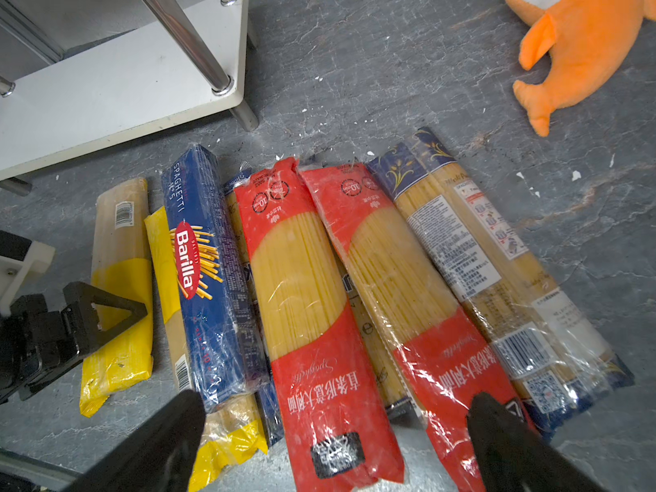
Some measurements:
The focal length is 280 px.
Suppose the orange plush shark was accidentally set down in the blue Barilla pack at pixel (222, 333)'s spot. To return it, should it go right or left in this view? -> Right.
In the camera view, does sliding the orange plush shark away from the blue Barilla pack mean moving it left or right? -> Right.
